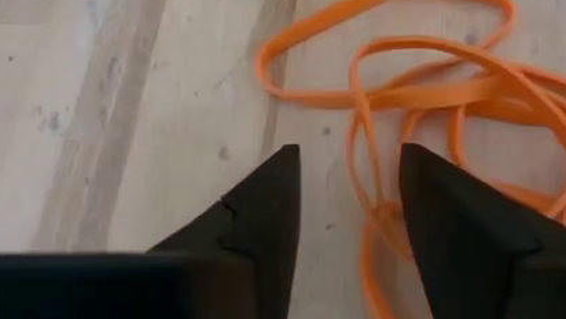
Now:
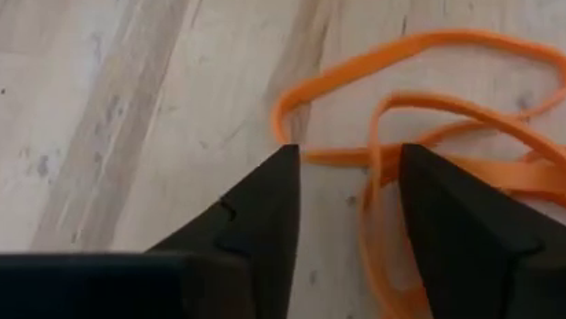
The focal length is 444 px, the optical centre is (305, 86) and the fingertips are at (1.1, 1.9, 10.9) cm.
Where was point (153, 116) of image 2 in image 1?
[149, 72]
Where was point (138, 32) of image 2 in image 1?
out of view
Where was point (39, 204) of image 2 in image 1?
[53, 155]
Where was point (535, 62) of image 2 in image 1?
[481, 4]
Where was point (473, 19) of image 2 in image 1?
out of view
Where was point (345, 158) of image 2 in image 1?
[325, 97]
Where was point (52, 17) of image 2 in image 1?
out of view
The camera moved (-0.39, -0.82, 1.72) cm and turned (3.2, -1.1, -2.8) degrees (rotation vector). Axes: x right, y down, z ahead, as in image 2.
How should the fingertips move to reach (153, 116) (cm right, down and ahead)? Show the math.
Same point in image 1: (149, 72)
Lens distortion: small
Corrected for the turn = (149, 72) rotated by (-3.2, 1.1, 2.8) degrees = (159, 89)
Disparity in y = 89 − 116 = -27 px
Pixels from centre = 89 − 86 = 3 px
Depth = (focal length × move down − pixels from centre × move ahead) ÷ disparity = (444 × (-0.82) − 3 × 1.72) ÷ (-27) = (-364.08 − 5.16) ÷ (-27) = -369.24 ÷ (-27) = 13.7 cm
Right of the camera = (x − centre x) × depth ÷ focal length = (153 − 305) × 13.7 ÷ 444 = -4.7 cm
Down from the camera = (y − centre y) × depth ÷ focal length = (116 − 86) × 13.7 ÷ 444 = 0.9 cm
Offset = (right, down, depth) − fingertips = (-4.7, 0.9, 13.7) − (1.1, 1.9, 10.9) = (-5.8, -1.0, 2.8) cm
Would the fingertips close on that exact spot? no
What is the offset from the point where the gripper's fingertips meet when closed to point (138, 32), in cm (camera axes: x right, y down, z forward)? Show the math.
Same point in image 1: out of view, so can't triangulate
Depth ≈ 14.7 cm
Right of the camera = (x − centre x) × depth ÷ focal length = (138 − 305) × 14.7 ÷ 444 = -5.5 cm
Down from the camera = (y − centre y) × depth ÷ focal length = (32 − 86) × 14.7 ÷ 444 = -1.8 cm
Offset = (right, down, depth) − fingertips = (-5.5, -1.8, 14.7) − (1.1, 1.9, 10.9) = (-6.6, -3.7, 3.8) cm
Would the fingertips close on that exact spot? no
